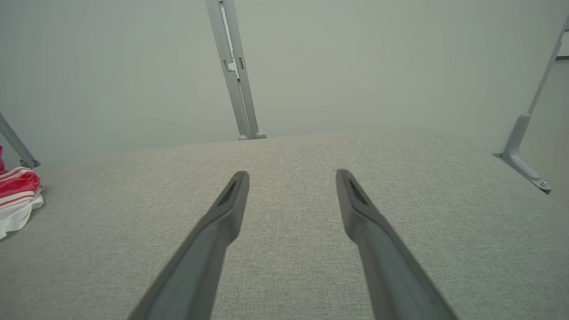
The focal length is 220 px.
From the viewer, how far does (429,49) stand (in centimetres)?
64.9

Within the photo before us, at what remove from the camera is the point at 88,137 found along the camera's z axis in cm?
86.1

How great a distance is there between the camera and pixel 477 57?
651 mm

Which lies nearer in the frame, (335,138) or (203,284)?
(203,284)

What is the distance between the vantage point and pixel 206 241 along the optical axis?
70 millimetres

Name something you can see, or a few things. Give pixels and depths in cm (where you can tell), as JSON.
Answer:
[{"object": "garment", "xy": [18, 200]}, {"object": "metal bracket", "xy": [515, 141], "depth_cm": 78.0}]

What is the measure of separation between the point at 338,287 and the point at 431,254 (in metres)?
0.101

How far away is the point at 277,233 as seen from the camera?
0.253 m

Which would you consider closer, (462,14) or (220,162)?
(220,162)

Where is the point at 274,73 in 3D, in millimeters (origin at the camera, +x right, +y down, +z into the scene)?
(-33, -283, 713)

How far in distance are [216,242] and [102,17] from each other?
2.949 feet

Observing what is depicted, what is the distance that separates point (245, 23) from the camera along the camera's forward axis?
2.101 feet

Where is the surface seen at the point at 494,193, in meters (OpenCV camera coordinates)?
(0.275, 0.043, 0.277)

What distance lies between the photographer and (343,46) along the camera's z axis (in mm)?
658

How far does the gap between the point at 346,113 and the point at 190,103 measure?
55.0cm

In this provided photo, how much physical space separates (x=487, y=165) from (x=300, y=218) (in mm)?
310

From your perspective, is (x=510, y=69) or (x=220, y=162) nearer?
(x=220, y=162)

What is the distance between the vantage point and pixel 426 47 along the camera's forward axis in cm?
64.7
